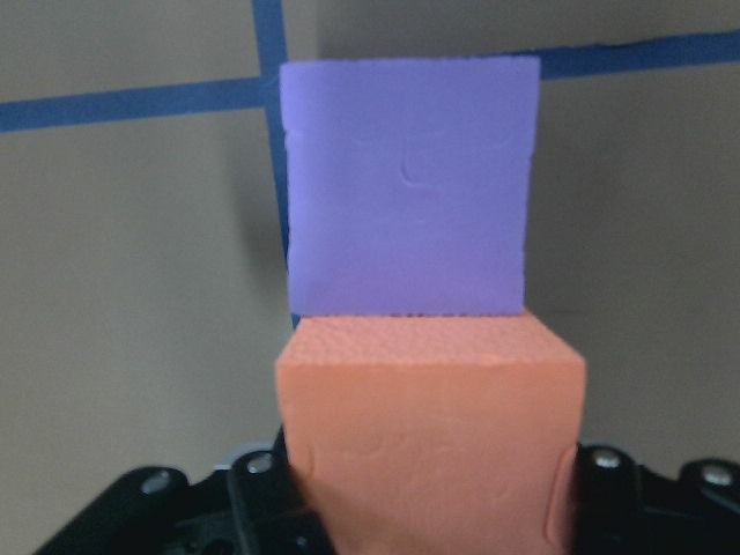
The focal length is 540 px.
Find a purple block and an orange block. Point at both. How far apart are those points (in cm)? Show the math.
Purple block: pixel (411, 186), depth ≈ 12.5 cm
Orange block: pixel (428, 429), depth ≈ 10.3 cm
Difference across the image ≈ 5.0 cm
Depth difference = 12.5 − 10.3 = 2.2 cm
Total distance = √(difference across the image² + depth difference²) = √(5.0² + 2.2²) = 5.5 cm
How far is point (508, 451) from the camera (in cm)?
10.5
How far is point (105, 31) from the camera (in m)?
0.180
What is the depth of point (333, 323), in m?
0.126
